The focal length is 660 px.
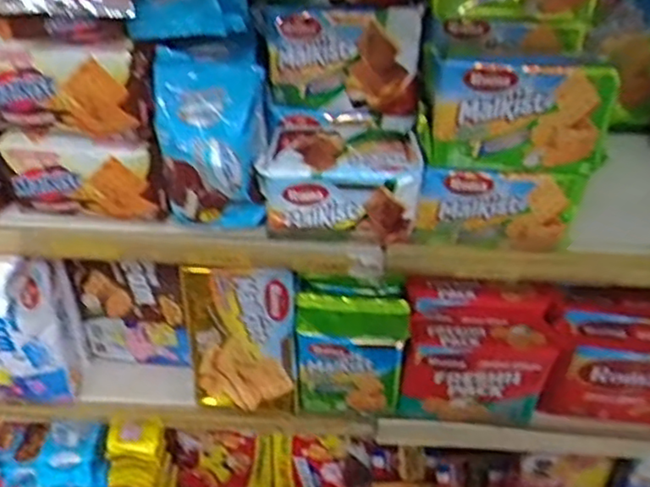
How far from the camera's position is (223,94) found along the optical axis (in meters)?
0.445

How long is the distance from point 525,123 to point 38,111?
0.343 meters

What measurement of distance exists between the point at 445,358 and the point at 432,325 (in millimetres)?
35

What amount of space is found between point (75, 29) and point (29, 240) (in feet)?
0.611

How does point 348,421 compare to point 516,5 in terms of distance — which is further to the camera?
point 348,421

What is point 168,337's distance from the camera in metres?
0.701

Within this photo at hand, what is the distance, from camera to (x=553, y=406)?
0.693m

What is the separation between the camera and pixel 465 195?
1.579 ft

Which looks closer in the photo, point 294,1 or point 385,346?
point 294,1

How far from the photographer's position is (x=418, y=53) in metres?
0.473

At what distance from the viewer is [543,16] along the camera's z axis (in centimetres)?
50.0

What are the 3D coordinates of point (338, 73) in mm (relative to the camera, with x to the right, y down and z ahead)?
(10, -128, 493)

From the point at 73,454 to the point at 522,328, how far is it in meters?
0.511

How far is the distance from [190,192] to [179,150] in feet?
0.115

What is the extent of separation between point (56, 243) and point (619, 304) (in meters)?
0.557

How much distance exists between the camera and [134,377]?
720 mm

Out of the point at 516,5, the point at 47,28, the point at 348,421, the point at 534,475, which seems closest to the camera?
the point at 47,28

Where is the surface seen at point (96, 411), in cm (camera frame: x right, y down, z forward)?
(-24.0, 17.7, 69.2)

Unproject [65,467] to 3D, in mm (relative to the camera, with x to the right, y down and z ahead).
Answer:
(-290, 251, 734)

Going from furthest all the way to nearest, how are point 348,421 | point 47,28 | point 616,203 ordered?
point 348,421 > point 616,203 > point 47,28

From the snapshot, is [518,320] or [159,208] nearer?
[159,208]

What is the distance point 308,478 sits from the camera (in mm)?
851

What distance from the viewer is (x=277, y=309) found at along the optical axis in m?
0.612
